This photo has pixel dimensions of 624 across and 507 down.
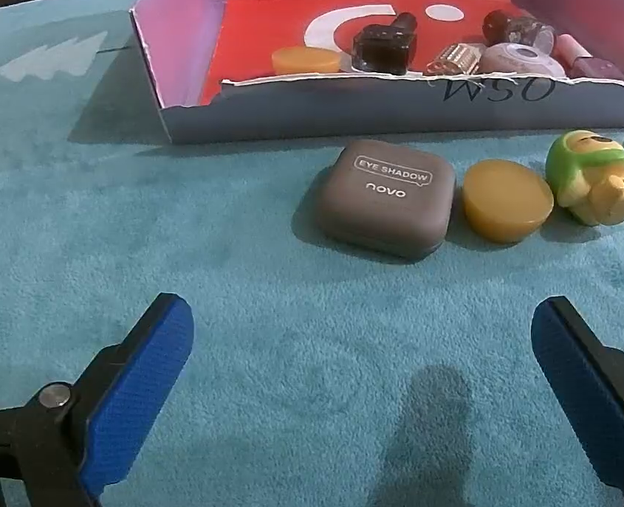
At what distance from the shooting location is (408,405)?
0.127 meters

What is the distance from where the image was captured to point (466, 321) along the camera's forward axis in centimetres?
14.5

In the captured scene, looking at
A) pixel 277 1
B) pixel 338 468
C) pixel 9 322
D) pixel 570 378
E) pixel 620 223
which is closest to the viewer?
pixel 570 378

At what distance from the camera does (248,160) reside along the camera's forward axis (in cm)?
19.8

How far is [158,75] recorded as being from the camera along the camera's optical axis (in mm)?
183

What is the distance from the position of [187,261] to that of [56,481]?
4.37 inches

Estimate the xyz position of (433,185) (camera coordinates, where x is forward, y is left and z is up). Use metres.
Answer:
(0.162, -0.045, 0.024)

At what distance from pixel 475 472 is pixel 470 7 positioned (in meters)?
0.354

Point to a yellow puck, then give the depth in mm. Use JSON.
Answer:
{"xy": [508, 199], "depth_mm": 160}

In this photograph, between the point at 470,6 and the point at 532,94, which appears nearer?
the point at 532,94

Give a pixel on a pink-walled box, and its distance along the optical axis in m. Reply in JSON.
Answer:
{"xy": [423, 125], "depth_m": 0.205}

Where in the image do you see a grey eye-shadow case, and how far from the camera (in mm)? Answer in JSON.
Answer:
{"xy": [384, 198], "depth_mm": 157}

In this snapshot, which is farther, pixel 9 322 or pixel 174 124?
pixel 174 124

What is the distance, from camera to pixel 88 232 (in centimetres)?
17.0

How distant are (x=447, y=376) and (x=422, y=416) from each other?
0.016 metres

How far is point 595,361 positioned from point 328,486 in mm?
74

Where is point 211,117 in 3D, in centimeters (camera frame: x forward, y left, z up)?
(18.7, 4.4, 5.7)

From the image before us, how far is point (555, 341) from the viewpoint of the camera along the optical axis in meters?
0.096

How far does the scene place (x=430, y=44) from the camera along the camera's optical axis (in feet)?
0.921

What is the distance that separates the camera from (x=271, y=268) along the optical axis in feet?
0.527

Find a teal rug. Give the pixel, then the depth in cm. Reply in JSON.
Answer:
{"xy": [69, 258], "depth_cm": 16.1}
